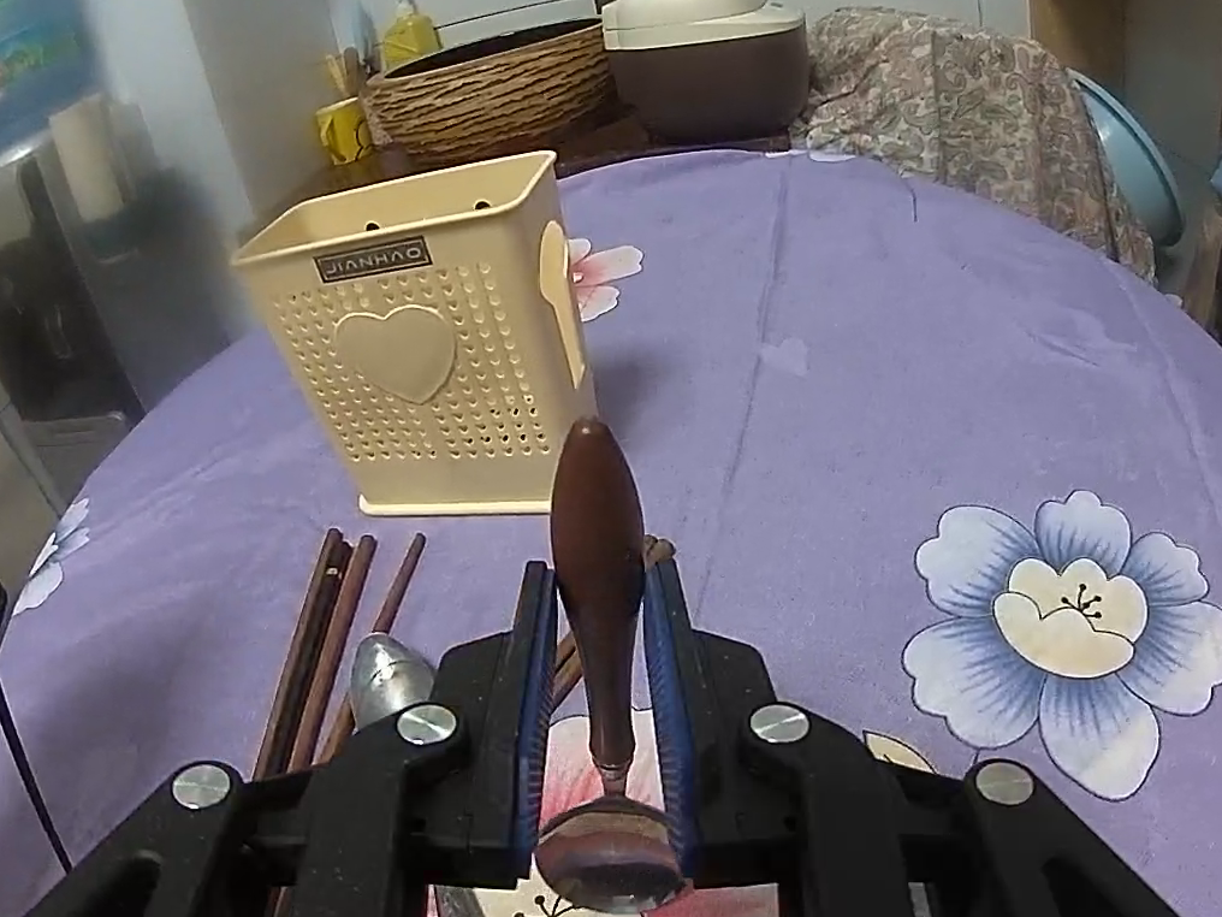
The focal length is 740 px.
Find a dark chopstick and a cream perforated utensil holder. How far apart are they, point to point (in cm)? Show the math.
Dark chopstick: at (326, 577), depth ≈ 33.9 cm
Cream perforated utensil holder: at (419, 306), depth ≈ 29.4 cm
Offset across the image ≈ 13.9 cm
Depth offset = 33.9 − 29.4 = 4.5 cm
Distance = √(offset across the image² + depth offset²) = √(13.9² + 4.5²) = 14.6 cm
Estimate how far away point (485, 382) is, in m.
0.314
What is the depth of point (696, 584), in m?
0.299
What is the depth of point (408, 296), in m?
0.291
